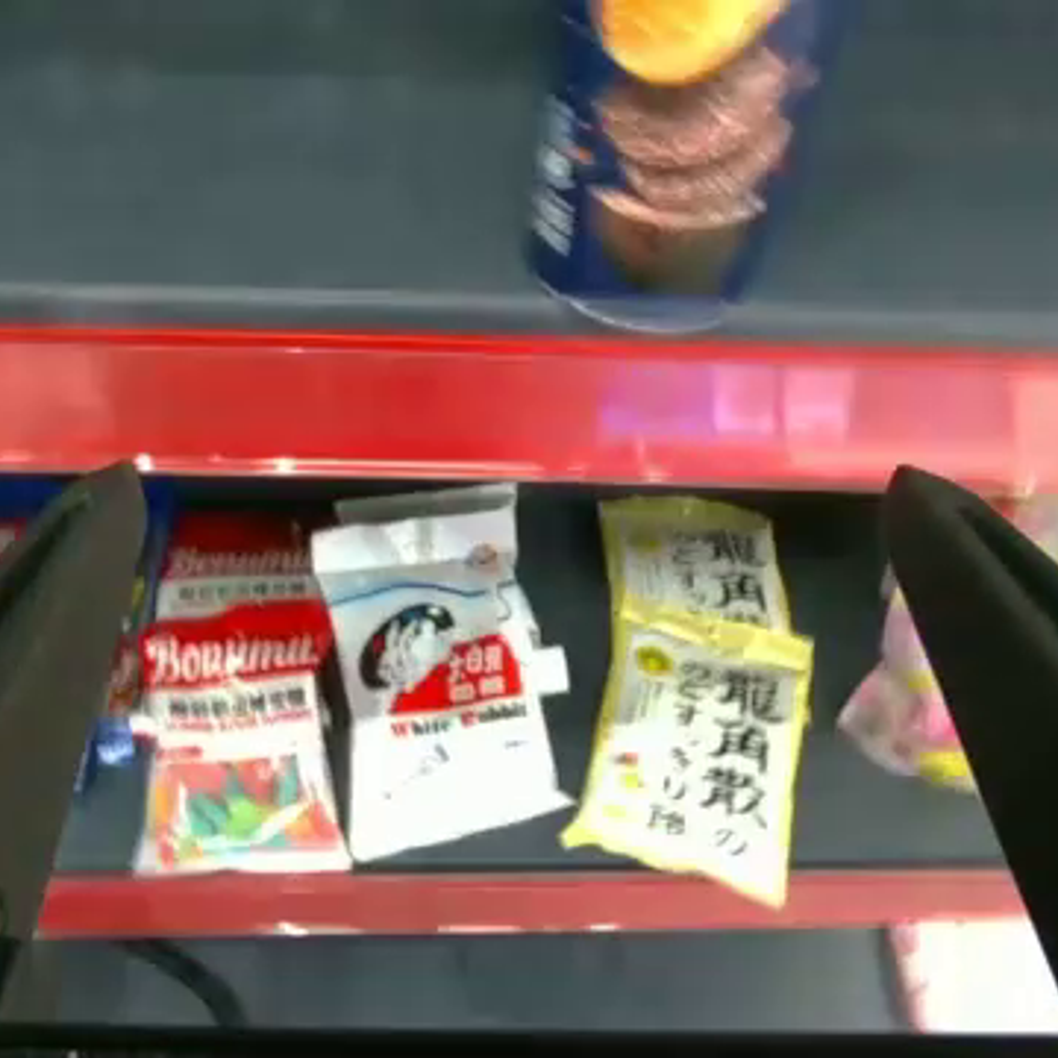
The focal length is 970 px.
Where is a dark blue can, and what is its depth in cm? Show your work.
Position in the image: (677, 148)
Opposite edges: (542, 131), (777, 173)
Size in the image = √((777 − 542)² + (173 − 131)²) = 239 px
True size ≈ 5.7 cm
Distance = focal length × true size / size in the image = 970 × 5.7 / 239 = 23.1 cm
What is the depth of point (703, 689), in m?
0.644
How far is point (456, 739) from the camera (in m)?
0.604
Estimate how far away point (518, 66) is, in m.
0.359
